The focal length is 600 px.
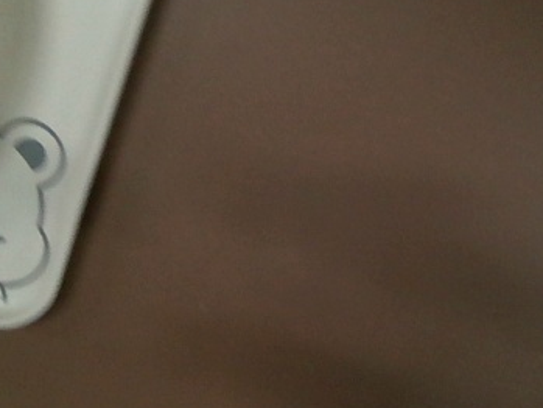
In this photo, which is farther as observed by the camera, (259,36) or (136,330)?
(136,330)

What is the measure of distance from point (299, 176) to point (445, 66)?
0.092 meters

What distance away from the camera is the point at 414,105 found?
0.304 m

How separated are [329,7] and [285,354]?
7.25 inches

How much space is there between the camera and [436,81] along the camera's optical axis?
0.302 meters

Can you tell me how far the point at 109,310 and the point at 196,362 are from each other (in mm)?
56

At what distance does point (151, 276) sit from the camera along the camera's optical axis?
32.7 cm

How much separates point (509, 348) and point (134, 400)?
214 mm

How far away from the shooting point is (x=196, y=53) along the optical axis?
305 mm

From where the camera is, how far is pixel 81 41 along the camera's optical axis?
0.302 meters

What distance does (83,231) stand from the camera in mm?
324

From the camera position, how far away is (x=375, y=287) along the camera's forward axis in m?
0.323

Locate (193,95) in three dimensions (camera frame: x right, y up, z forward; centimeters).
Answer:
(-3.9, 5.4, 30.9)

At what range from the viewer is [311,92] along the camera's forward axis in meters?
0.306

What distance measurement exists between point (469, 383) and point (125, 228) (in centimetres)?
20.9

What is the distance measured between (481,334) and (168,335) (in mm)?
173

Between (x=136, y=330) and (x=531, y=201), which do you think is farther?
(x=136, y=330)

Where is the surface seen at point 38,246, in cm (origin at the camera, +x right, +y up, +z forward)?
(-12.2, -2.3, 32.2)

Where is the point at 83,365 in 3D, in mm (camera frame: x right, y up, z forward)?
(-105, -90, 339)

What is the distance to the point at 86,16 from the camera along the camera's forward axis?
11.81 inches

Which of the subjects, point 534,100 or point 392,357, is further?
point 392,357
